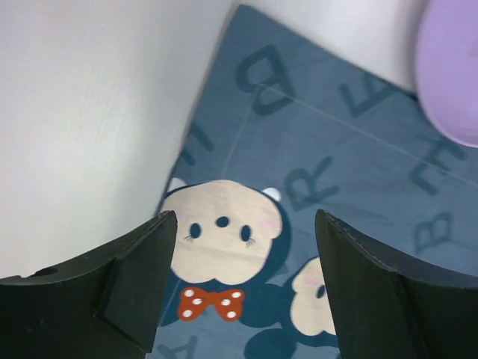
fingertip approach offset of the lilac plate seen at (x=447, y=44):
19.8 cm
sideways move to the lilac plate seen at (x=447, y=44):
right by 19.3 cm
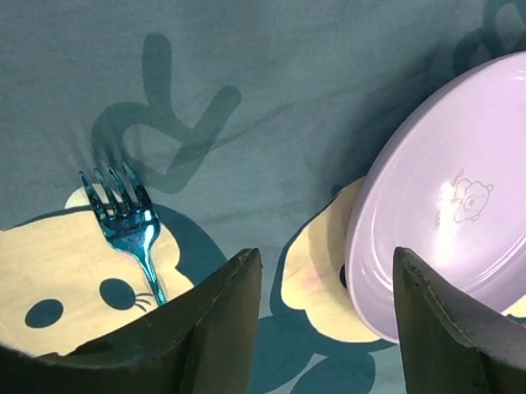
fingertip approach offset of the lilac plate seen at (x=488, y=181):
11.9 cm
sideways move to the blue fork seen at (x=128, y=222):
left by 8.6 cm
